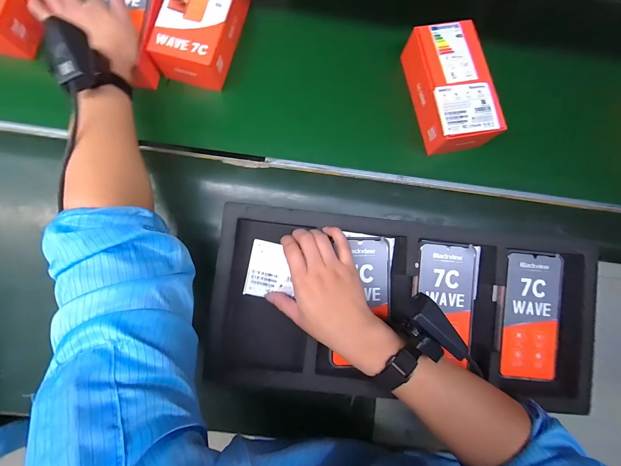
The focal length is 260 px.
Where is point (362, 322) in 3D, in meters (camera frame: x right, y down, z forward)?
(0.055, 0.094, 0.275)

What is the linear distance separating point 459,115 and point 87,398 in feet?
1.626

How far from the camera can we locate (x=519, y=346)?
0.337 meters

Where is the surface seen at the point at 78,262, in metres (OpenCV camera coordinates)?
(-0.194, 0.025, 0.219)

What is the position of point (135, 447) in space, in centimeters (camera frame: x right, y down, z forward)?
(-10.8, 13.3, 16.2)

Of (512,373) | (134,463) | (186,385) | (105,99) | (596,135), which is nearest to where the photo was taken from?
(134,463)

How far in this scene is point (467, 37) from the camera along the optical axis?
0.408 m

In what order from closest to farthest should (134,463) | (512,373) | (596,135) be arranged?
(134,463) < (512,373) < (596,135)

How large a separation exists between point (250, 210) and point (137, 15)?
0.330 m

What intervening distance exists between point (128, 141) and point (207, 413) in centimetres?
35.8

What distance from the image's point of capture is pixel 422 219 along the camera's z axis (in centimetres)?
40.7

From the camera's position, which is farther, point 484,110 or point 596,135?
point 596,135

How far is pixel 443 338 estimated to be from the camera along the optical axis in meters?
0.260

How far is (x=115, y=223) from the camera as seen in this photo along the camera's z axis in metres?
0.238

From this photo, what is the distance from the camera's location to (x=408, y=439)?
373 mm

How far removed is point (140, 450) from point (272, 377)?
0.171 metres

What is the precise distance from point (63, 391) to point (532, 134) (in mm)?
1176

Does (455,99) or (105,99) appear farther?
(455,99)

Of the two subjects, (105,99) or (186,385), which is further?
(105,99)

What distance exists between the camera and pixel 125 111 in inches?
12.06

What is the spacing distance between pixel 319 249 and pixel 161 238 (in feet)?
0.542

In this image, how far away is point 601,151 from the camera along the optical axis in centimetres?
53.8

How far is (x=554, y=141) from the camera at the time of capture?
0.729 meters
